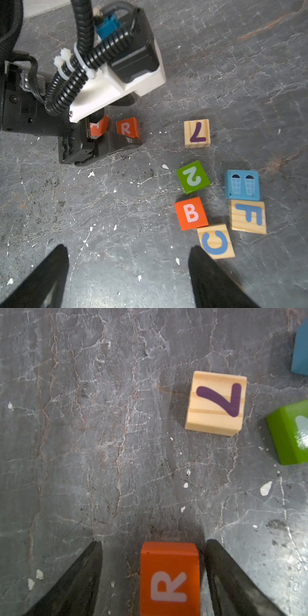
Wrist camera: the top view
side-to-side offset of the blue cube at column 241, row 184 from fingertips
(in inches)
Right: 4.6 inches.

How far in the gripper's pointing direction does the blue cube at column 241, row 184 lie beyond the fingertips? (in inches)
3.5 inches.

